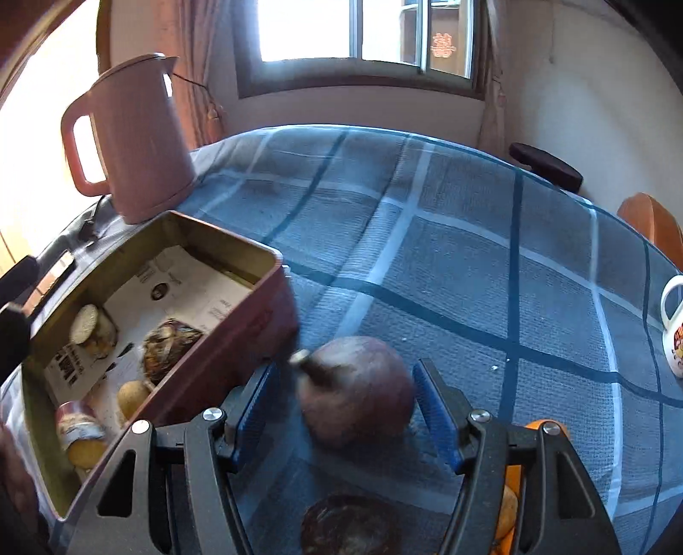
Which is nearer to the camera, would you say: the desk @ [470, 239] or the point at [363, 102]? Answer: desk @ [470, 239]
Estimate the distance between the camera and the purple fruit @ [357, 391]. I need it in millimetres. Answer: 86
Guess how far the tin @ [239, 346] is from the lens. I need it in millimetres. Answer: 113
